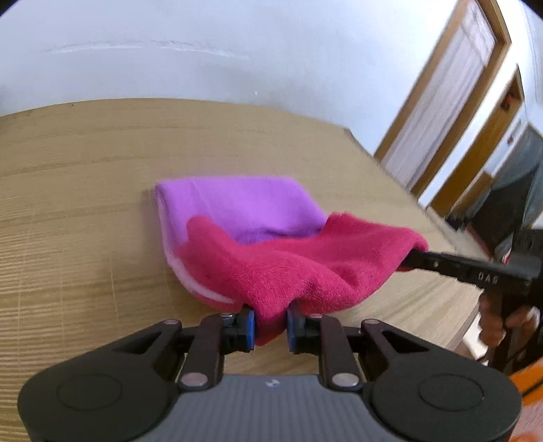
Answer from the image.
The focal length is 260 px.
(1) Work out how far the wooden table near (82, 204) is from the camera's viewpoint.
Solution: Around 11.7 inches
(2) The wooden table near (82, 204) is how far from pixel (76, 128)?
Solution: Around 11.2 inches
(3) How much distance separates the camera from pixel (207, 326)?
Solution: Around 3.4 inches
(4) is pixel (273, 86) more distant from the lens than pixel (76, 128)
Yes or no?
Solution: Yes
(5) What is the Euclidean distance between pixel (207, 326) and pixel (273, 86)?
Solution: Around 33.6 inches
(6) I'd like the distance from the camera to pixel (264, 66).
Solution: Around 28.1 inches
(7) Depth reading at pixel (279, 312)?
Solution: Around 4.9 inches
